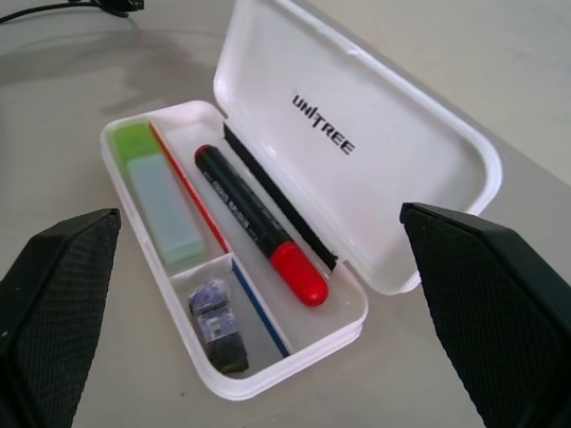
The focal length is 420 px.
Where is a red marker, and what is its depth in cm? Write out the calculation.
Location: (273, 241)
Edges: (249, 234), (272, 216)
Apparent size = sqrt((272 - 249)^2 + (234 - 216)^2) = 29 px
Real size: about 1.7 cm
Depth = focal length * real size / apparent size = 420 * 1.7 / 29 = 24.6 cm
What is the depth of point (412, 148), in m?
0.191
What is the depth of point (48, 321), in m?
0.063
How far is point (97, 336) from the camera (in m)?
0.085
